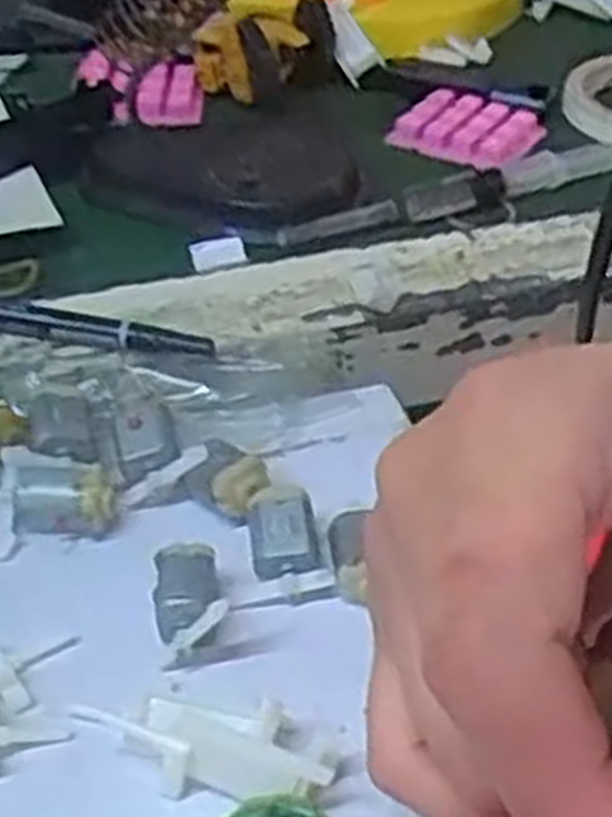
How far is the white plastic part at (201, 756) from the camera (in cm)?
30.8
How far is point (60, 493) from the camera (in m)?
0.358
